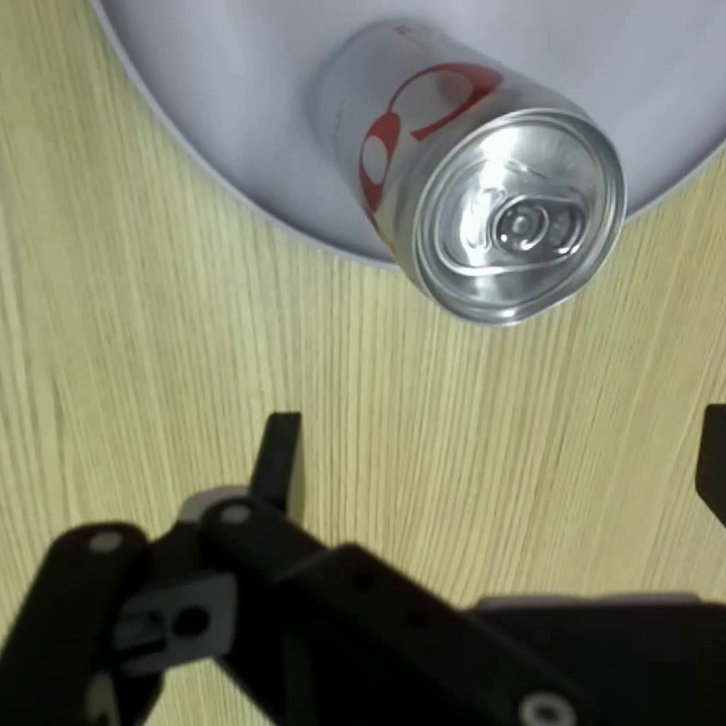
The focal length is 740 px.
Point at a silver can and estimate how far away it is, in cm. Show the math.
Position in the image: (480, 164)
Edge pixels: (385, 243), (542, 86)
Size in pixels = √((542 - 385)² + (243 - 86)²) = 222 px
Real size ≈ 5.0 cm
Distance = focal length · real size / size in pixels = 740 · 5.0 / 222 = 16.7 cm
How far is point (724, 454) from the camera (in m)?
0.148
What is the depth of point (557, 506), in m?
0.397
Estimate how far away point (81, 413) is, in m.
0.288
